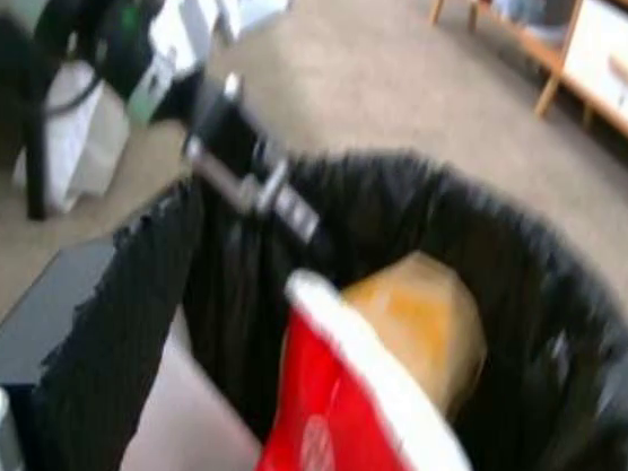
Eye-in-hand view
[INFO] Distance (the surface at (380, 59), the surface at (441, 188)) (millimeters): 1542
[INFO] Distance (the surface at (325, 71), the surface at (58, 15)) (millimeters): 1369
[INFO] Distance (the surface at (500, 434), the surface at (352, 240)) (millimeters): 119
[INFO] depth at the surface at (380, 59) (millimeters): 1790
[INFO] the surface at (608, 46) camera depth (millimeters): 1440
